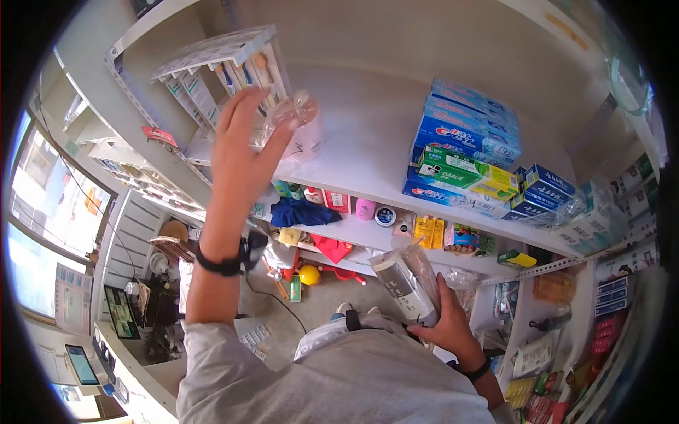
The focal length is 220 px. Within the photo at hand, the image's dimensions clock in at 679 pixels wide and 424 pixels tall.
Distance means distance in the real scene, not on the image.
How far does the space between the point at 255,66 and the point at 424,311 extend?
1.851ft

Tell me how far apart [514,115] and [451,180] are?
236 millimetres

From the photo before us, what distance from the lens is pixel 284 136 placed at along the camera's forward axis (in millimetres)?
232

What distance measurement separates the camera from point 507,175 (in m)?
0.29

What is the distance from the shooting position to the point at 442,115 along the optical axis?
303mm

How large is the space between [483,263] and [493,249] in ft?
0.83

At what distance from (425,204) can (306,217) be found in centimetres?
43.9

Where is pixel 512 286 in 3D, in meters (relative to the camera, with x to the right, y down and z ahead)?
(0.965, 0.389, 0.910)

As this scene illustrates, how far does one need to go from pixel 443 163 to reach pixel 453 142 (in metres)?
0.07

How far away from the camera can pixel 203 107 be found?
0.36 m

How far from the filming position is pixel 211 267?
10.17 inches

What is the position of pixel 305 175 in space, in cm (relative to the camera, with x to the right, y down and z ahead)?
(-7.1, -8.5, 42.4)

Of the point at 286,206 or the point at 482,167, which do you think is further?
the point at 286,206

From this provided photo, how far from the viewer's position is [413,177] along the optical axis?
34.6 centimetres

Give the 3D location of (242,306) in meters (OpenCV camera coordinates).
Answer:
(-0.913, 0.804, 1.736)

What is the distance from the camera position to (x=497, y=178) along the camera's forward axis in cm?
29.0

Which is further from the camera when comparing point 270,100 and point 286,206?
point 286,206

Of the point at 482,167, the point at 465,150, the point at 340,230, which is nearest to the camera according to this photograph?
the point at 482,167

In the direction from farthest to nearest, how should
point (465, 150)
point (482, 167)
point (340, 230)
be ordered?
1. point (340, 230)
2. point (465, 150)
3. point (482, 167)

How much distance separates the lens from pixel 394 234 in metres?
0.74

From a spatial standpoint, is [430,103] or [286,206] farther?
[286,206]

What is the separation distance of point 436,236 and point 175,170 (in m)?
1.66

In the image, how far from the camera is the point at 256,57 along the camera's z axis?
28.2 centimetres
